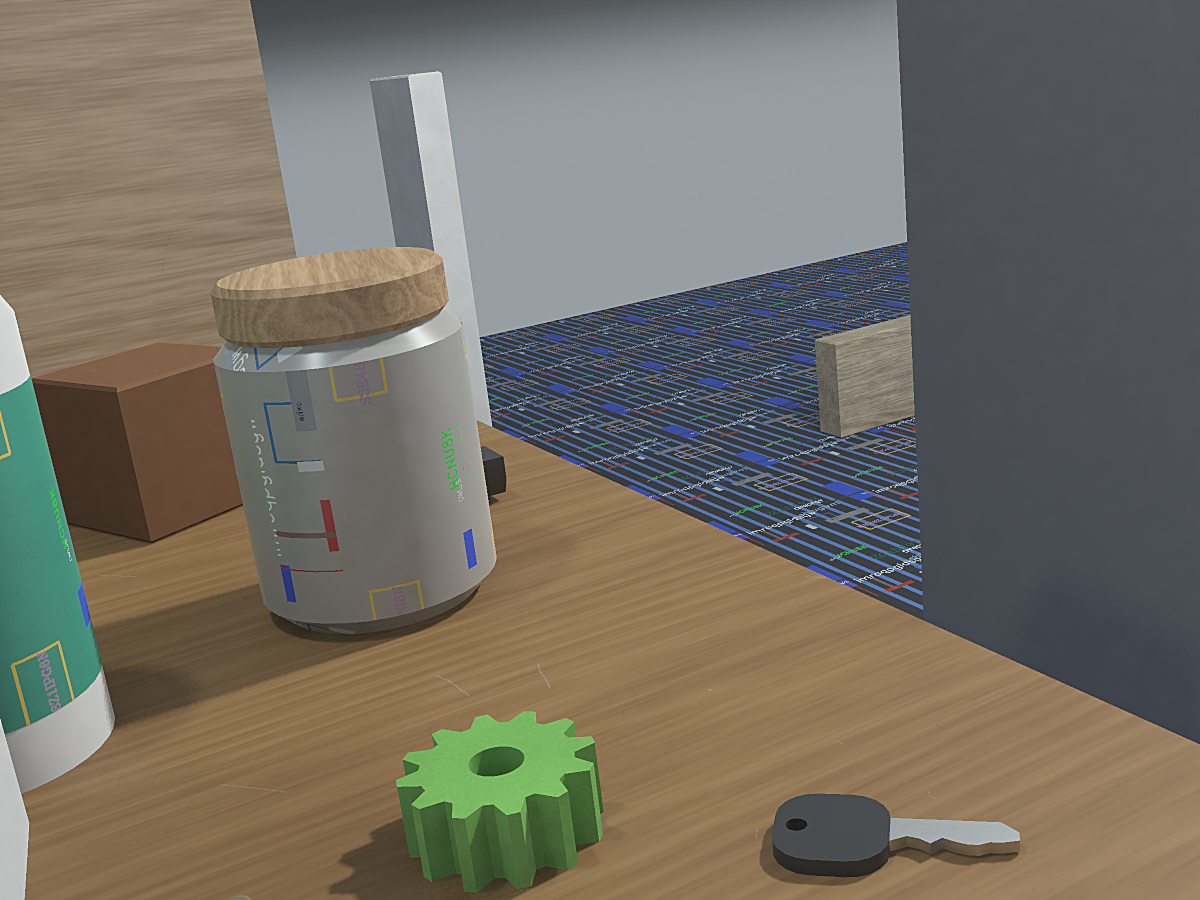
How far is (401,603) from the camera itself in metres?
0.349

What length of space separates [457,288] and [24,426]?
2.267 metres

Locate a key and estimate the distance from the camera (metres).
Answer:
(870,835), 0.237 metres

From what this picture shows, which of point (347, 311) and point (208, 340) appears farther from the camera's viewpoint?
point (208, 340)

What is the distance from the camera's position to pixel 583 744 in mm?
255

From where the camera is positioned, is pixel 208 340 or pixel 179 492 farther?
pixel 208 340

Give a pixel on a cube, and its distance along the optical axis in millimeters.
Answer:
(140,441), 438 millimeters

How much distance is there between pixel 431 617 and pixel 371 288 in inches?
3.64

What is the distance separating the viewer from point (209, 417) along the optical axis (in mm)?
459

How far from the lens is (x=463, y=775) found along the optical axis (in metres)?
0.249

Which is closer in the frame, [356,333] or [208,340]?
[356,333]

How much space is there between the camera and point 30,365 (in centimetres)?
70.9

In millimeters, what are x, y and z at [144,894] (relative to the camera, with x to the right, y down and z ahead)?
(-87, 85, 251)

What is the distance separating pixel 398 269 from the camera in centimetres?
33.5

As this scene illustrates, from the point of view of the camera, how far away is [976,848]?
23.2 centimetres

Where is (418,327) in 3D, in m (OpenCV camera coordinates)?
(-0.047, -0.032, 0.342)

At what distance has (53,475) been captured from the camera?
303 mm

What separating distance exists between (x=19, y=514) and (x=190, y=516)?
17.1 cm

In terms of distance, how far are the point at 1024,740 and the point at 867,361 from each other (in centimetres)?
308.1
